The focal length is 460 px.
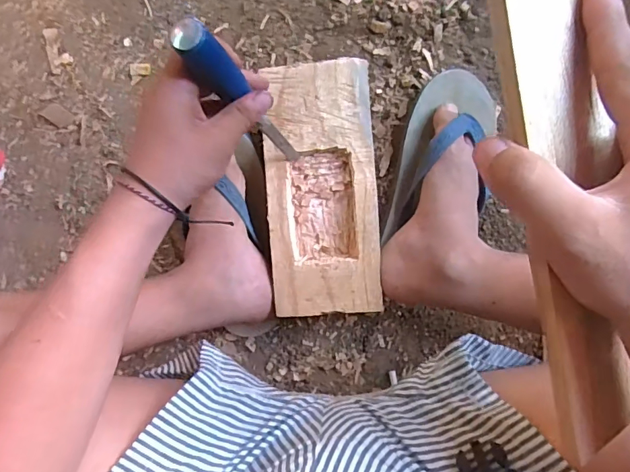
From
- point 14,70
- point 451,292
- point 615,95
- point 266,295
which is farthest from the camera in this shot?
point 14,70

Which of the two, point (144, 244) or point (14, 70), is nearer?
point (144, 244)

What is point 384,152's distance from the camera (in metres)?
0.530

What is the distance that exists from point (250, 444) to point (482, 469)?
0.153 m

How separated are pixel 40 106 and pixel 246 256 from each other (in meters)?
0.317

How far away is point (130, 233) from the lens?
0.903ft

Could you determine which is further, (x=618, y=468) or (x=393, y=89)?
(x=393, y=89)

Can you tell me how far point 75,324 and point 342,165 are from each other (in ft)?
1.033

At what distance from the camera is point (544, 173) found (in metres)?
0.182

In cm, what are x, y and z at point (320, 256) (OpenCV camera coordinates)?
(0.6, 2.3, 50.4)

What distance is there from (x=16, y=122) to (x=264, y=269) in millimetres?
355

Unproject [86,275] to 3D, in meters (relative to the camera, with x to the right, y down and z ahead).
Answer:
(-0.131, 0.023, 0.262)

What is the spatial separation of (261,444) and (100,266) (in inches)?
6.51

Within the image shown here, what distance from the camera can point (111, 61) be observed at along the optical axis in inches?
21.22

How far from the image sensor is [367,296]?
48.2cm

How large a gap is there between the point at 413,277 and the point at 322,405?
0.544 ft

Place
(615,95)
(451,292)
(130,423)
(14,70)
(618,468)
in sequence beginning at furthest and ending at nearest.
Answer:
1. (14,70)
2. (451,292)
3. (130,423)
4. (618,468)
5. (615,95)

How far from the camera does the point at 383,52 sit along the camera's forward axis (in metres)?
0.525

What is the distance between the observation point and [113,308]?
27.1 centimetres

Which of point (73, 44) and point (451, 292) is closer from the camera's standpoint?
point (451, 292)

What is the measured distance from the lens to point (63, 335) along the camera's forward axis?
255mm

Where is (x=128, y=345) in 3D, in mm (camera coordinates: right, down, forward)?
(-162, 96, 396)

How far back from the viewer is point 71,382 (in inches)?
10.00
